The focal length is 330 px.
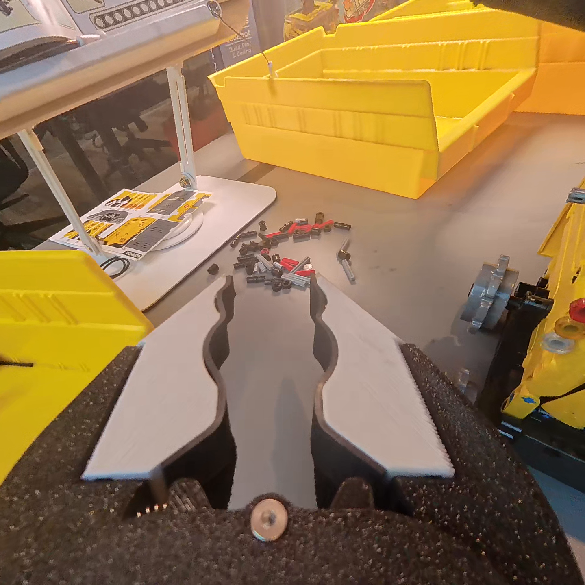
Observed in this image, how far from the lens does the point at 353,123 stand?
315 millimetres

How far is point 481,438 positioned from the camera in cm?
7.0

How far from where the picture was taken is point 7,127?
0.665 feet

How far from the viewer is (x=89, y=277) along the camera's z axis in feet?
0.561

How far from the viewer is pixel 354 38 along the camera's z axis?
474mm

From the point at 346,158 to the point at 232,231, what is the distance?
0.140 m

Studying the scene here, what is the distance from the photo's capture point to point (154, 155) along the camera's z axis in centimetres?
228.3

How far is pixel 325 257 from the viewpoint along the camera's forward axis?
290mm

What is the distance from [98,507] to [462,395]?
8.0 centimetres

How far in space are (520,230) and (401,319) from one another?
13.3cm

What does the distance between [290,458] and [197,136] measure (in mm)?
1862

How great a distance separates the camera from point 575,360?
0.113m

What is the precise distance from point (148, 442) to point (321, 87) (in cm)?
33.3

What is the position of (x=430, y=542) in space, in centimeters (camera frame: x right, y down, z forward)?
(2.1, 3.8, 4.8)

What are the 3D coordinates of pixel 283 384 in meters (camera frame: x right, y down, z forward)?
(-0.006, 0.060, 0.207)

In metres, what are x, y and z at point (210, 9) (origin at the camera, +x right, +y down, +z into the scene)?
(-0.066, -0.221, 0.269)

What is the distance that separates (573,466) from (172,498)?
160mm

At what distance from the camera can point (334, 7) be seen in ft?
1.722
